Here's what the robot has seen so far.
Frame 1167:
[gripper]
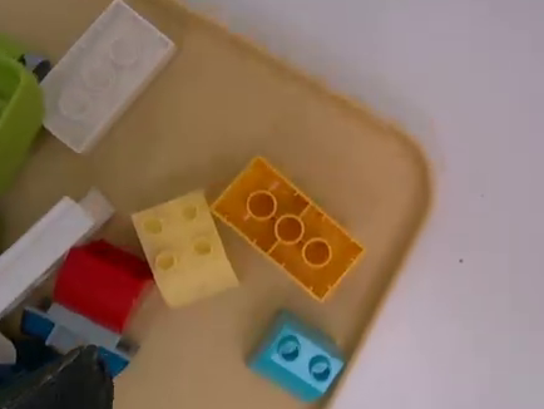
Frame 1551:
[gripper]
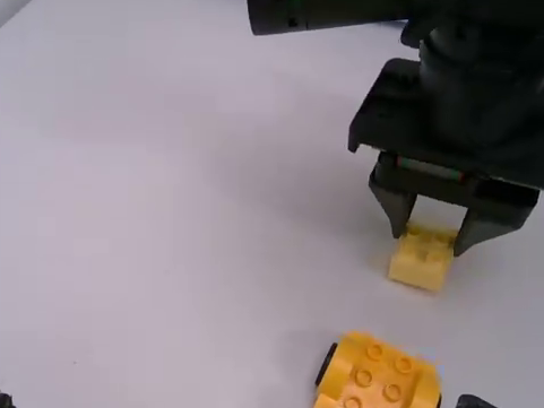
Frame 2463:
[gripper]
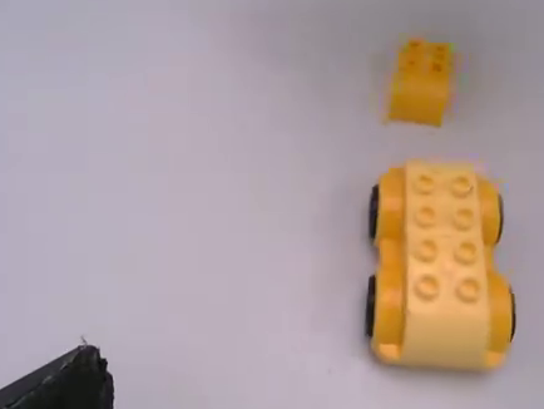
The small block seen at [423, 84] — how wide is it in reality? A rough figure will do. 0.03 m
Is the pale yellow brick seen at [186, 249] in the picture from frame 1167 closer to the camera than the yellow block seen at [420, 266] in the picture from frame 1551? yep
